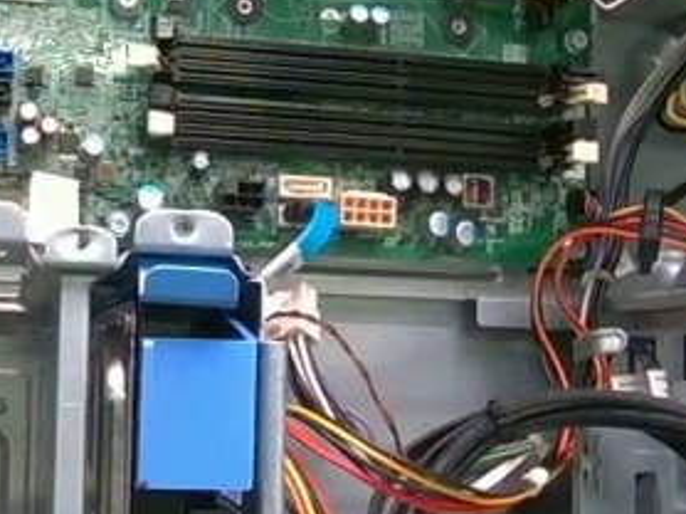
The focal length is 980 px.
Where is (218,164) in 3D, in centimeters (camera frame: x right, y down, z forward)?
(-4.1, -3.0, 32.0)

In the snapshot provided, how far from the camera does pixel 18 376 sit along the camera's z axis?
0.305m

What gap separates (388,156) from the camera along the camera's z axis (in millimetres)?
336

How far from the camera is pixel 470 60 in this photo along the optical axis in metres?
0.349

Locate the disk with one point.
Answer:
[198, 413]

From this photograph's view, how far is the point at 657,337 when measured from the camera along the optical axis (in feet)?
1.089

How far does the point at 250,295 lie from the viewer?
18.0 cm

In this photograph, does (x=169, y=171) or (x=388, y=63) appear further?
(x=388, y=63)

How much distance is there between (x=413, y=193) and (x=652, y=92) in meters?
0.095

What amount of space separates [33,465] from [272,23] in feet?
0.549

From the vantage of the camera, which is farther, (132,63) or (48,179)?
(132,63)

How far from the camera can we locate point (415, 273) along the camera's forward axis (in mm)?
352

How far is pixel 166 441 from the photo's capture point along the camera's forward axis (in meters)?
0.166

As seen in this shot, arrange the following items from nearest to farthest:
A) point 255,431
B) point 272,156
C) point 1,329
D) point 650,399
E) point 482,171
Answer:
point 255,431 < point 650,399 < point 1,329 < point 272,156 < point 482,171

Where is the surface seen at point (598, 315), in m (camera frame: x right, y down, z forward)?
(0.083, 0.020, 0.344)

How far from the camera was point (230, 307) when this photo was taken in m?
0.170

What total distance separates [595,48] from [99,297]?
0.264m

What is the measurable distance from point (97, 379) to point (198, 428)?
0.87 inches
